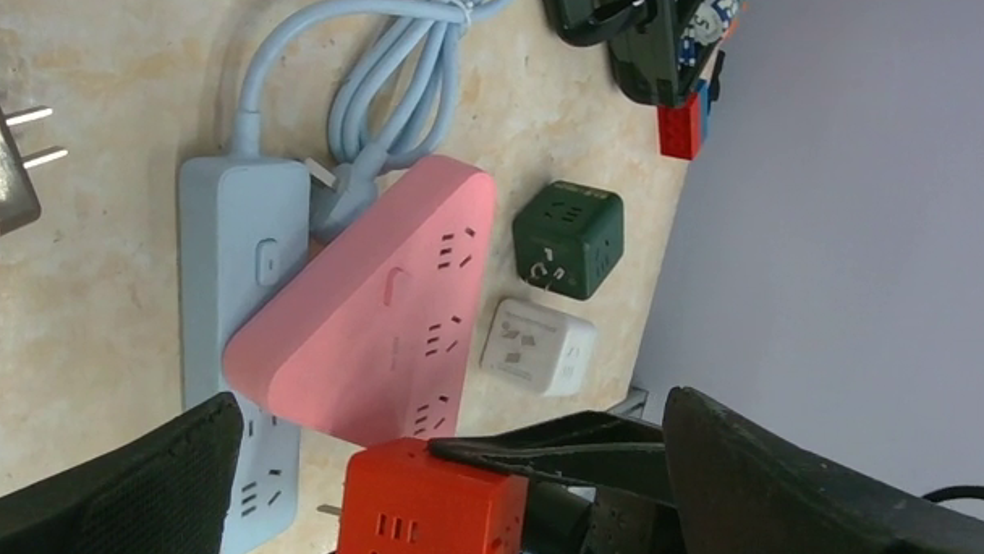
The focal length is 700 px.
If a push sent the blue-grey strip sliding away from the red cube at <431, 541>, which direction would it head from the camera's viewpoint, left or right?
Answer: Left.
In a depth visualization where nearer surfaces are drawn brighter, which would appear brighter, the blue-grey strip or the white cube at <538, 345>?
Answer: The blue-grey strip.
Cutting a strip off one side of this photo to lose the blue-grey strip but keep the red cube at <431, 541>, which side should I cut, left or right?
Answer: Left.
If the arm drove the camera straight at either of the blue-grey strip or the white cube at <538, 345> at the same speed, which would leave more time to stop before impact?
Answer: The white cube.
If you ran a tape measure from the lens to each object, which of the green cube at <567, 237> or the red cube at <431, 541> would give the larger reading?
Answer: The green cube.
